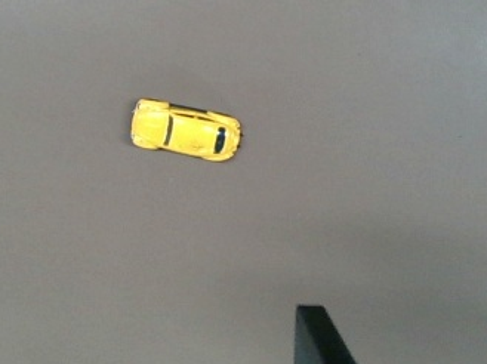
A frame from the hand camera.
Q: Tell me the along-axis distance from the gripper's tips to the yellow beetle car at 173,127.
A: 37.5 cm along the approach axis.
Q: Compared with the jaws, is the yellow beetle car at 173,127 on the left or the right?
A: My answer: right.
